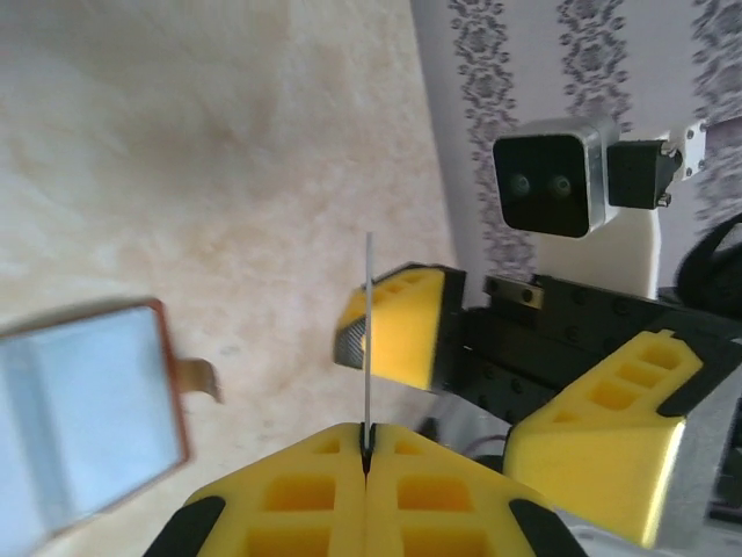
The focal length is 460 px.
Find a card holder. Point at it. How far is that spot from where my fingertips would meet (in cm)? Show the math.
Where the fingertips would meet: at (367, 449), depth ≈ 9.4 cm
Card holder: at (80, 418), depth ≈ 22.3 cm
Forward = object depth - fingertip depth = 22.3 - 9.4 = 12.9 cm
Right of the fingertips ≈ -14.1 cm
Down from the fingertips ≈ 3.3 cm
Total distance = √(forward² + right² + down²) = √(12.9² + (-14.1)² + 3.3²) = 19.4 cm
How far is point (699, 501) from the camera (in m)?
0.116
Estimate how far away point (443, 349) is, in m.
0.219
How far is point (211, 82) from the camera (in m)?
0.314
